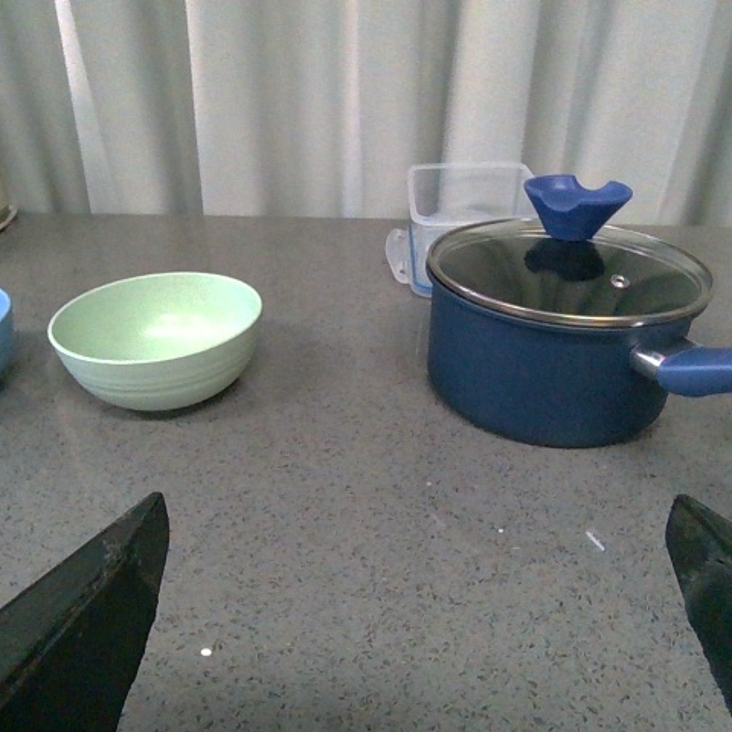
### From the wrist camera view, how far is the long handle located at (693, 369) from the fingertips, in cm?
25.1 cm

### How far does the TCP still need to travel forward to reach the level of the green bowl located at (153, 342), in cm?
32.4 cm

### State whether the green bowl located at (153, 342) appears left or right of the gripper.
left

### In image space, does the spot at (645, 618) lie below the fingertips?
yes

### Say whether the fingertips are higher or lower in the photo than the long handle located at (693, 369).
lower

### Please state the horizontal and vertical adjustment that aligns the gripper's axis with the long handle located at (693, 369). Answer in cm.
right 15.6 cm, then down 7.6 cm

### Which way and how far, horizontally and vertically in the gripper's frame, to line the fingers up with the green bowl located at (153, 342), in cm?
left 15.9 cm, then down 13.5 cm

